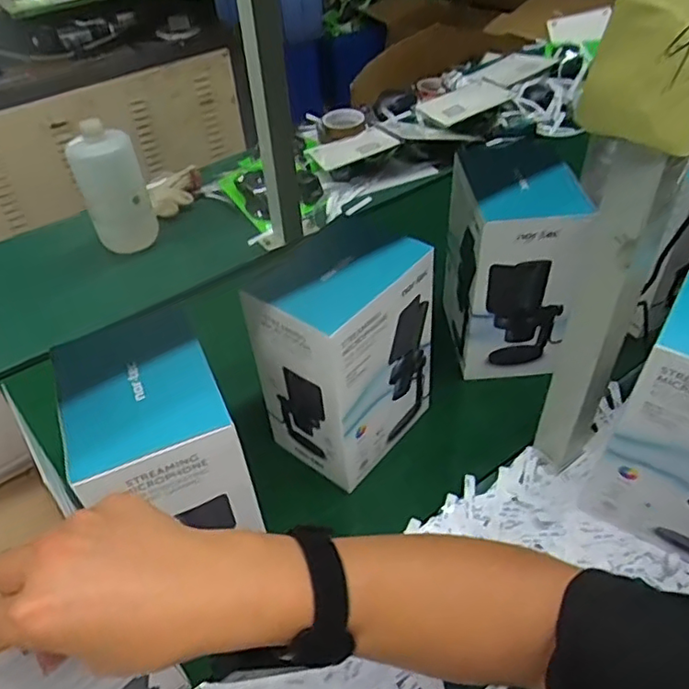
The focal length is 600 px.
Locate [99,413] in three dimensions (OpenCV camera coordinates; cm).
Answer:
(-18.1, 5.1, 44.6)

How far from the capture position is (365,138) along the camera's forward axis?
3.829ft

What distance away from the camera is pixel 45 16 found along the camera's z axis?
166.8 cm

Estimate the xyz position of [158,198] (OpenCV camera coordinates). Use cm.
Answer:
(-32.5, -25.4, 105.3)

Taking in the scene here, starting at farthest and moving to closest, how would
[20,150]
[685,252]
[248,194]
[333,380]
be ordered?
[20,150] → [248,194] → [685,252] → [333,380]

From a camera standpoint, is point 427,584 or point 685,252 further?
point 685,252

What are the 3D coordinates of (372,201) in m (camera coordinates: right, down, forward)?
(0.051, -0.259, 1.093)

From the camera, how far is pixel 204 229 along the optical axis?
104.0cm

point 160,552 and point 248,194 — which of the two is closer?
point 160,552

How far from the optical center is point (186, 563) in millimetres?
304

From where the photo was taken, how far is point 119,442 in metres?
0.429

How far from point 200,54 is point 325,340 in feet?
5.760

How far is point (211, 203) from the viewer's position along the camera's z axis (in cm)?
110.8

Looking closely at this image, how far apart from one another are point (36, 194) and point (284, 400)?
1657mm

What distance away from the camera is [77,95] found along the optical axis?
1.833 m

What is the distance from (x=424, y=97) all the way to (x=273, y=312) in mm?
1001

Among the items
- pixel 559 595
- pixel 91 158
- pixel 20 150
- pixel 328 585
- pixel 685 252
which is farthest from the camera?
pixel 20 150

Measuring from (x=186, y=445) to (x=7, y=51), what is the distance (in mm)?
1738

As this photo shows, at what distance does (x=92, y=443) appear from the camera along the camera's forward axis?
42.8cm

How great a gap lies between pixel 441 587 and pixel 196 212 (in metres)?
0.881

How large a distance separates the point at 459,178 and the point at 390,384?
0.842ft

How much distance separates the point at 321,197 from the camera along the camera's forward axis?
104.4cm

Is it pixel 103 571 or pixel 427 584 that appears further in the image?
pixel 427 584
